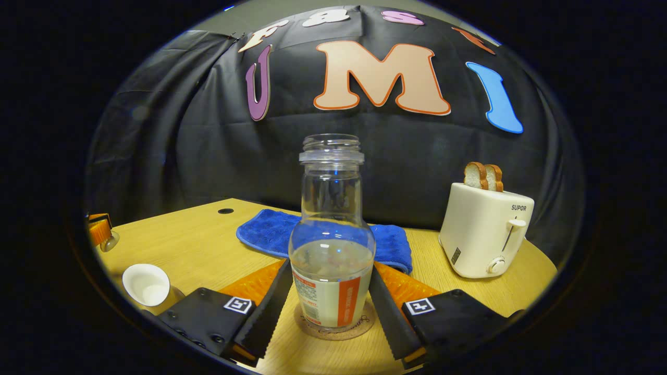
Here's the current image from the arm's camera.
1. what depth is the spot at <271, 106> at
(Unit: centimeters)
The camera is 46.5 cm from the spot at <271, 106>.
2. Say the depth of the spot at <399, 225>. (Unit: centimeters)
It's roughly 43.8 cm from the lens.
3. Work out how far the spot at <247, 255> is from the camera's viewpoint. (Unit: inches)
Around 10.1 in.
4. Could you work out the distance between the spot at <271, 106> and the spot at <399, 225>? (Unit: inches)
Close to 23.2 in.
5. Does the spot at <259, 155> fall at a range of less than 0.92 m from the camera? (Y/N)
Y
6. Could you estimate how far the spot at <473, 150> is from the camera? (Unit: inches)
About 11.8 in.
